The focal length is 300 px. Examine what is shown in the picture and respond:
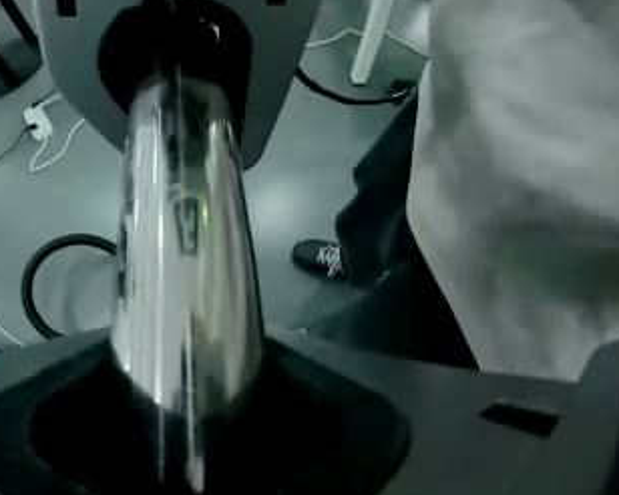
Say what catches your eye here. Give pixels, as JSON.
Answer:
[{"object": "wand", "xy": [177, 254]}]

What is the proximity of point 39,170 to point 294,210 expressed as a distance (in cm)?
103.7

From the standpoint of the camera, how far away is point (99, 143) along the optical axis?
0.947m

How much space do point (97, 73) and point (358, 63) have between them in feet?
4.197

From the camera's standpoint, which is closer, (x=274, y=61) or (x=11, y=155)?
(x=274, y=61)

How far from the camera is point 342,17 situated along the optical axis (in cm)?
138.0

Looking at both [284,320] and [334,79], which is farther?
[334,79]

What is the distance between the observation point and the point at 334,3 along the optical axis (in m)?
1.412

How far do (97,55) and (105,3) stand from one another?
0.066ft

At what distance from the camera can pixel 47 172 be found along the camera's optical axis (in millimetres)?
870

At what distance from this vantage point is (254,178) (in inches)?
40.58

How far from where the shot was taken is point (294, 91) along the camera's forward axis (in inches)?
46.16

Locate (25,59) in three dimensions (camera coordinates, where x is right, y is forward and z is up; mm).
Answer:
(-1532, 973, 1042)

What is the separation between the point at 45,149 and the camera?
887 millimetres

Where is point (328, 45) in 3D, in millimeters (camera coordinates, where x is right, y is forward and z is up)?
(152, 1289, 920)

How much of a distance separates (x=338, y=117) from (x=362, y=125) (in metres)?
0.098

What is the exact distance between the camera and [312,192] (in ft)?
3.467
